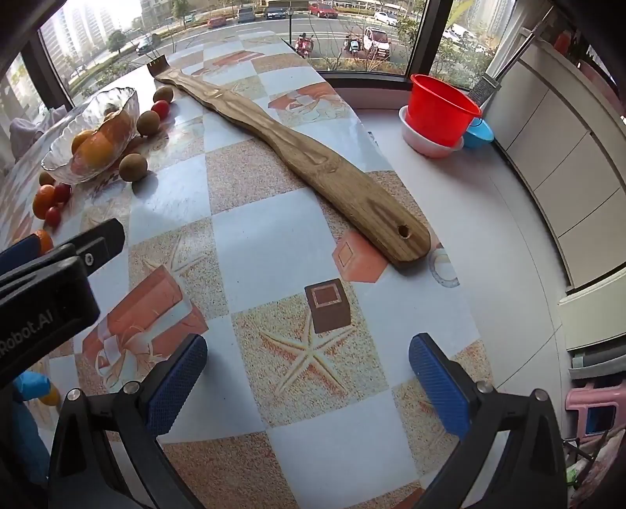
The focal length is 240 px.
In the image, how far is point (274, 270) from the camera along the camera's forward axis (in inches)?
5.02

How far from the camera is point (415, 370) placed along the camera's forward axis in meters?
0.099

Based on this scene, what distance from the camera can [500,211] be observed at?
814mm

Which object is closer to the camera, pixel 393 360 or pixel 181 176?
pixel 393 360

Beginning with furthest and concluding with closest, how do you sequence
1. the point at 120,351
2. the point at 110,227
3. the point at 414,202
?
the point at 414,202 > the point at 120,351 > the point at 110,227

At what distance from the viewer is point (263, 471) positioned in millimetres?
89

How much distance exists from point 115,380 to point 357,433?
143mm

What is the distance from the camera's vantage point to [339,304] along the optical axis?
121 mm

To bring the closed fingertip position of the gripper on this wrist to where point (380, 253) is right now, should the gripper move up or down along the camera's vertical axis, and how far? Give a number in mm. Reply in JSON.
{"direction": "up", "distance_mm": 45}

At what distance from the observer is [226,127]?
171mm

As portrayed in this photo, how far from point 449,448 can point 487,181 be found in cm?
124.3

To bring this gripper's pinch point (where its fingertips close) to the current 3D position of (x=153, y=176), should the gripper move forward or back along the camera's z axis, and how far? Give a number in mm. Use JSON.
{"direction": "forward", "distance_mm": 24}

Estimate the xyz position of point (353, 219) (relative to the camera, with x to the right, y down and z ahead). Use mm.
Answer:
(25, -26, 130)

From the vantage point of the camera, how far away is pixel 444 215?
0.780m

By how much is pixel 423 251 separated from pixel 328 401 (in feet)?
0.305

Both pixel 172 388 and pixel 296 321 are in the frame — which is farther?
pixel 296 321

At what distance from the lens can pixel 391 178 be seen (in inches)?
5.93

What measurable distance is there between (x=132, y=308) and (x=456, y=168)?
1201mm

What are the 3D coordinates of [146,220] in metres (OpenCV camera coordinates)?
(-0.112, -0.033, 0.139)

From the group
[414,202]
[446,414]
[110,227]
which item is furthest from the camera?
[414,202]

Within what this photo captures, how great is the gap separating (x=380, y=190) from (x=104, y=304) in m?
0.193

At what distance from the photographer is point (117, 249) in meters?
0.094

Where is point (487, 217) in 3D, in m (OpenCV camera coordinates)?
(0.763, -0.209, 0.791)

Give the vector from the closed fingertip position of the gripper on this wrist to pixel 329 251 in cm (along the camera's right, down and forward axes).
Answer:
(1.1, -4.5, 0.2)

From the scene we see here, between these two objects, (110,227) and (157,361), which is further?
(157,361)

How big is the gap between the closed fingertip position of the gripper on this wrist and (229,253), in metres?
0.063

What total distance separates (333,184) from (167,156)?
0.465ft
